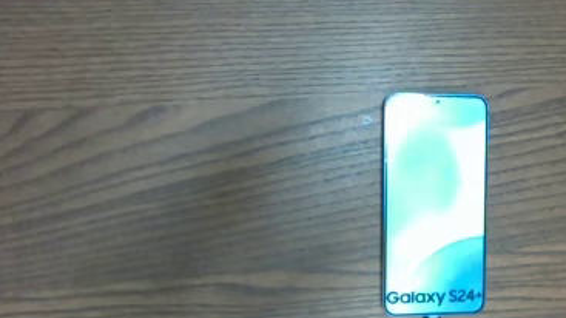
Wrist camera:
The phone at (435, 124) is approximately 3 inches in width.
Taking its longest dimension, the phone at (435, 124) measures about 6 inches.
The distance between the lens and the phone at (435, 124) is 14 inches.
